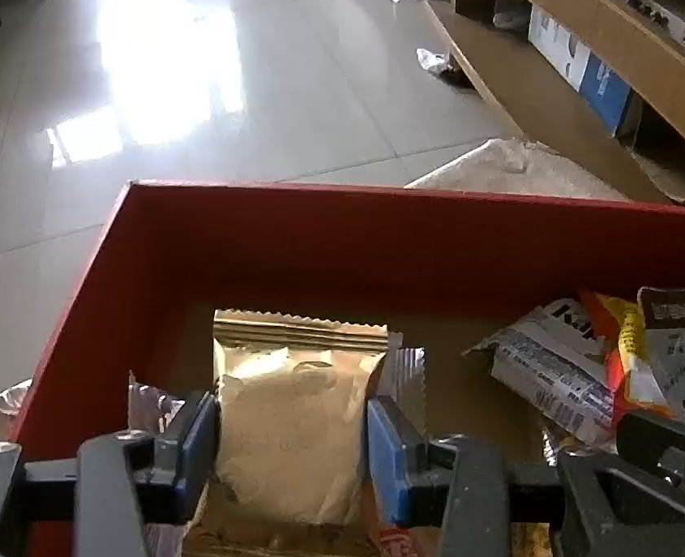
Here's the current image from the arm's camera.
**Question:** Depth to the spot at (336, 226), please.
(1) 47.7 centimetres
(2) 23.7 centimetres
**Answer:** 2

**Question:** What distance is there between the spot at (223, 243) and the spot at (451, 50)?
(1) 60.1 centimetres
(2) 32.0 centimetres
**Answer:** 1

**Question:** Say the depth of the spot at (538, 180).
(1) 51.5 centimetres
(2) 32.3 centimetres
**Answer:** 2

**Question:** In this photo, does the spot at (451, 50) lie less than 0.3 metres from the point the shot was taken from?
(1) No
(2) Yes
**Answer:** 1

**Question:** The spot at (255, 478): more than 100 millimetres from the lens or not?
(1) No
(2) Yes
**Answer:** 2

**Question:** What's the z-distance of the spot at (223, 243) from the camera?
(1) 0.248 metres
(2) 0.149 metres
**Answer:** 1

